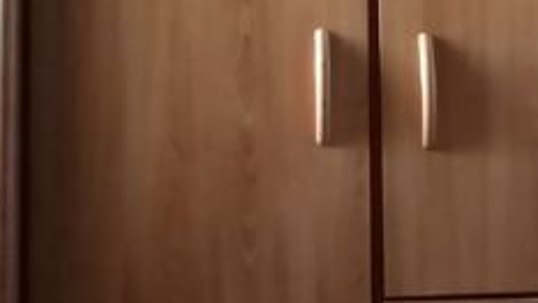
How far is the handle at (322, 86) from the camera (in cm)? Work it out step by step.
Edge pixels: (321, 27), (321, 147)
Actual size ~ 17.5 cm
Apparent size = 147 - 27 = 120 px
Focal length ~ 1110 px
Distance = focal length * actual size / apparent size = 1110 * 17.5 / 120 = 161.9 cm
